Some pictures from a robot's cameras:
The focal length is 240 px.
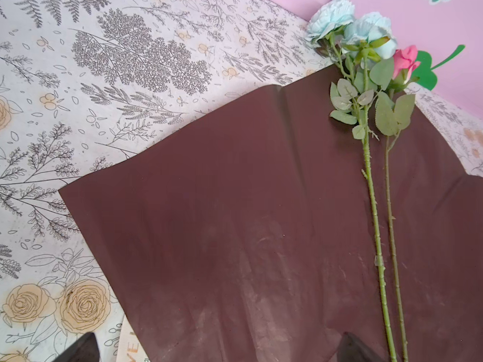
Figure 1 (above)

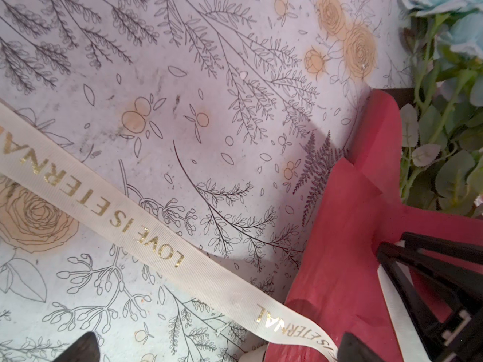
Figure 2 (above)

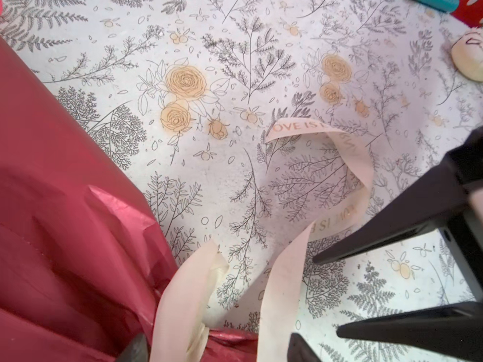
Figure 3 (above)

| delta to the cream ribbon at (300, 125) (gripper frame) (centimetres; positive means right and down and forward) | (8.5, -4.4, 19.6) |
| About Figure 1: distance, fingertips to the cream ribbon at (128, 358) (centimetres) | 13.9 |
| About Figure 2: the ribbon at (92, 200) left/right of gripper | left |
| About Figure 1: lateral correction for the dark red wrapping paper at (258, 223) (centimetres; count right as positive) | 4.5 |
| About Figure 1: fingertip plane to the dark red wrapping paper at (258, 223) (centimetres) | 17.0 |
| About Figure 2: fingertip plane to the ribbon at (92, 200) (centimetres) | 6.0 |
